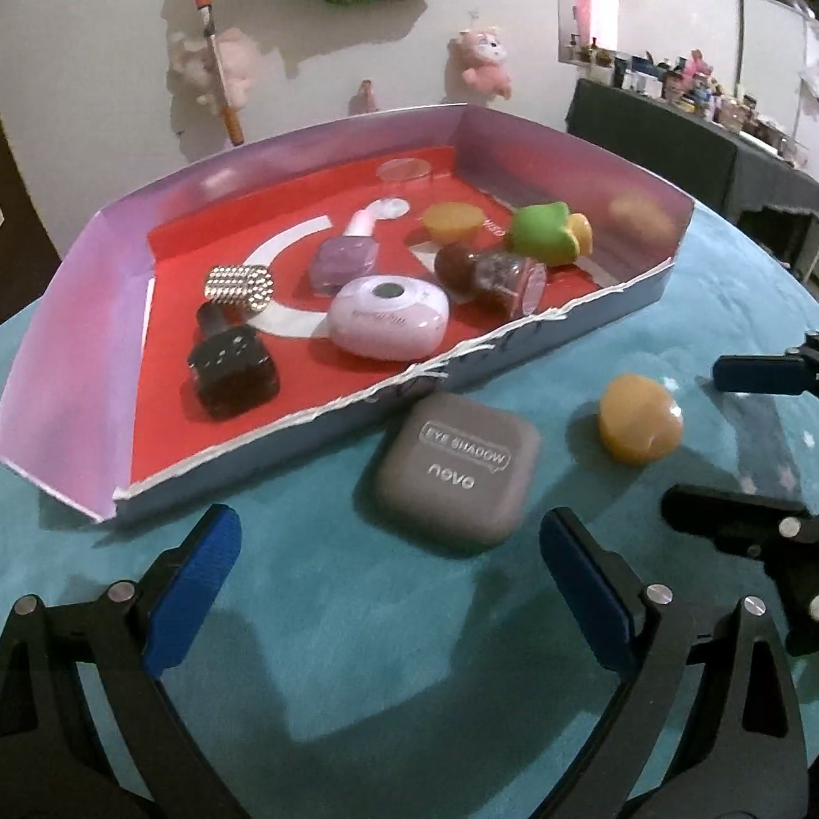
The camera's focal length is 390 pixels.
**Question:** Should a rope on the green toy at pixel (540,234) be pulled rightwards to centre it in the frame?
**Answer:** No

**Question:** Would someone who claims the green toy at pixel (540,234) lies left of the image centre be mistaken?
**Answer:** Yes

